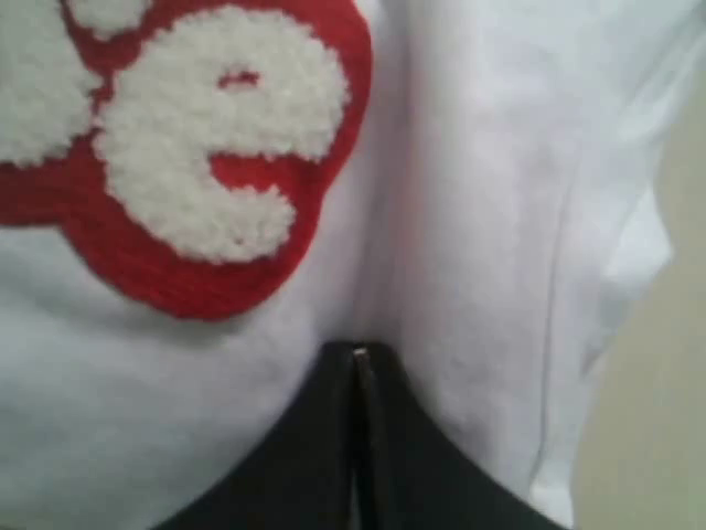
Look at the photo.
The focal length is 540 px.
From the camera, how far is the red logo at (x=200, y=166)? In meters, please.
0.101 m.

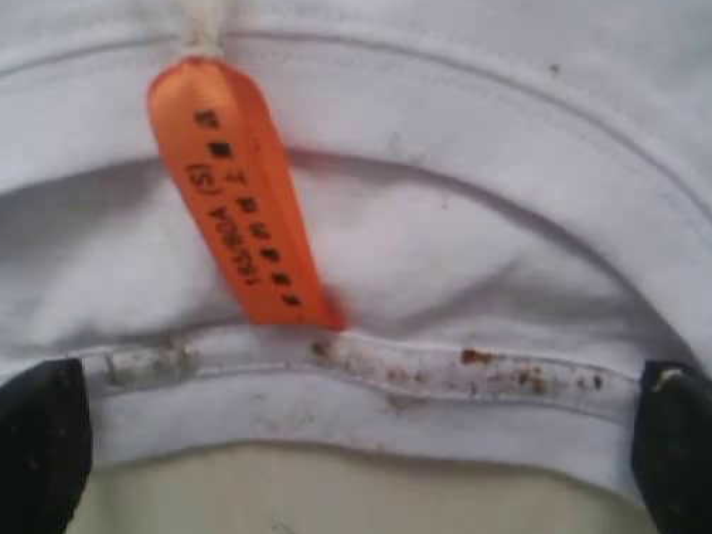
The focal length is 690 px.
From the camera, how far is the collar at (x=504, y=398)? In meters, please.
0.133 m.

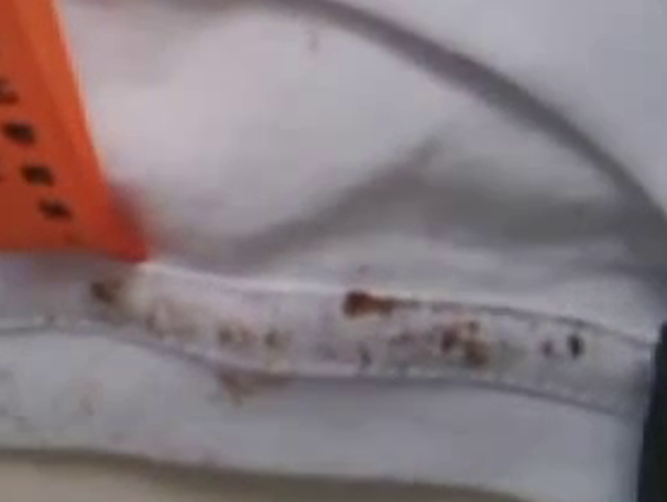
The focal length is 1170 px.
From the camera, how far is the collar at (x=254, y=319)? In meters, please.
0.129 m.

